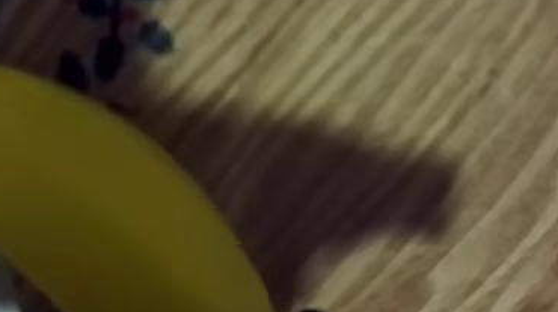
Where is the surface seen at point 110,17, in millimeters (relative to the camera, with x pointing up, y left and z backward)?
(28, 33, -110)

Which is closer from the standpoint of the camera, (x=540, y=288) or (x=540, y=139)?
(x=540, y=139)

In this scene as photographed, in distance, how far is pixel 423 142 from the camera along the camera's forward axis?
0.133m

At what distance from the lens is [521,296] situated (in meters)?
0.161

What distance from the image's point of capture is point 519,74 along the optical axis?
13.0 cm

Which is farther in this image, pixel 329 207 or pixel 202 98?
pixel 329 207

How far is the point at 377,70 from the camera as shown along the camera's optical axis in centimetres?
12.4

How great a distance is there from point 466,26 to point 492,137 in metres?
0.029

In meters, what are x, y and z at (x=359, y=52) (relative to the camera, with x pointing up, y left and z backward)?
(0.022, -0.017, -0.121)

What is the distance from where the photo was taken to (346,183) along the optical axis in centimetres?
13.4

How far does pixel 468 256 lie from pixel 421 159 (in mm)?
35

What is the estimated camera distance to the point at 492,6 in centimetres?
12.2

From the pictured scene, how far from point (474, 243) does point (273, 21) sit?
8.0cm

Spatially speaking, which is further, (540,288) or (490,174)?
(540,288)

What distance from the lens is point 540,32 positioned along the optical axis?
0.126 m

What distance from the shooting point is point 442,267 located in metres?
0.151

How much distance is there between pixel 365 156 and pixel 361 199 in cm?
1.1
